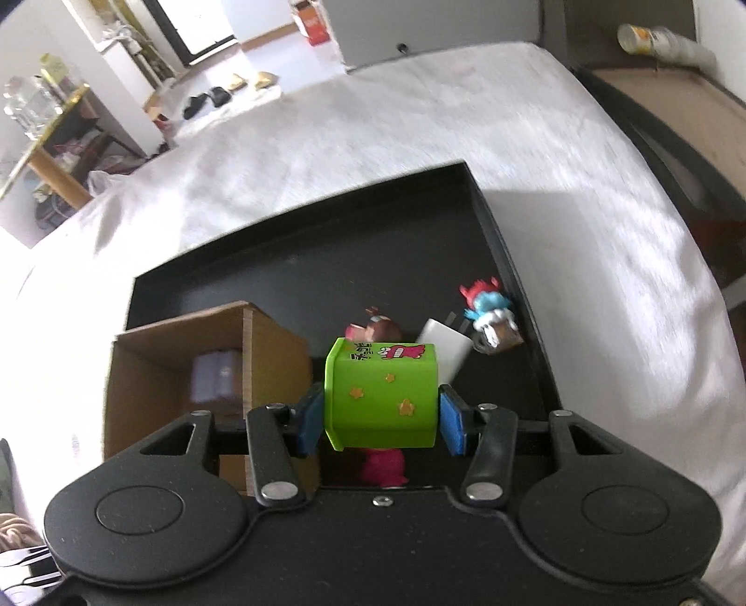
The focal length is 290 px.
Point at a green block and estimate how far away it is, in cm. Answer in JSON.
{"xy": [383, 396], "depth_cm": 12.5}
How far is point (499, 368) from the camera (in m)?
0.198
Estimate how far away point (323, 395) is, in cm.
12.5
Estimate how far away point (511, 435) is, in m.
0.077
